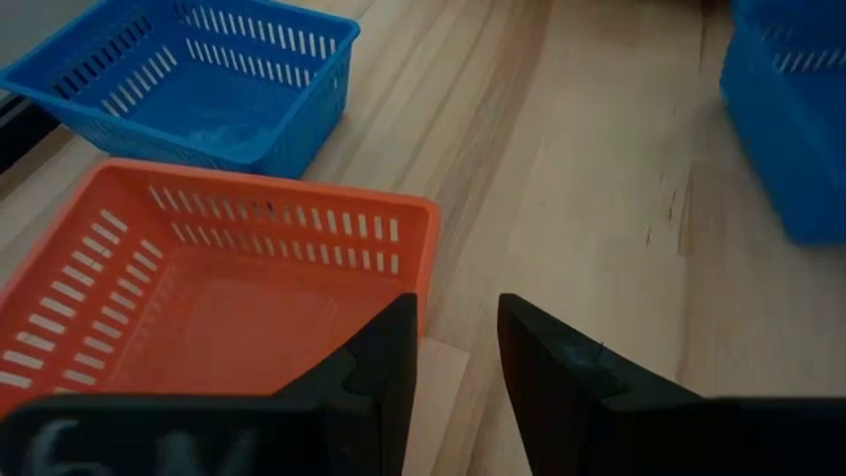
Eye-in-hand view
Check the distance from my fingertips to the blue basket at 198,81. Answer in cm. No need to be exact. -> Distance is 28 centimetres.
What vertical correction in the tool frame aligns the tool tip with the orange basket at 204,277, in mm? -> Move the gripper 36 millimetres down.
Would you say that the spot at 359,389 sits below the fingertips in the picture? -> Yes.
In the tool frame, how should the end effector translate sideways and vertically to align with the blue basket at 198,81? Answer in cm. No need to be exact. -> It's 17 centimetres to the left and 6 centimetres up.
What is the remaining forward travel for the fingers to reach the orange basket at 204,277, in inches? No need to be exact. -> Something like 4 inches.
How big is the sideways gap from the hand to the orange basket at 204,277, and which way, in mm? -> 124 millimetres to the left, roughly.
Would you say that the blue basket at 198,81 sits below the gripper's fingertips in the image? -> No.
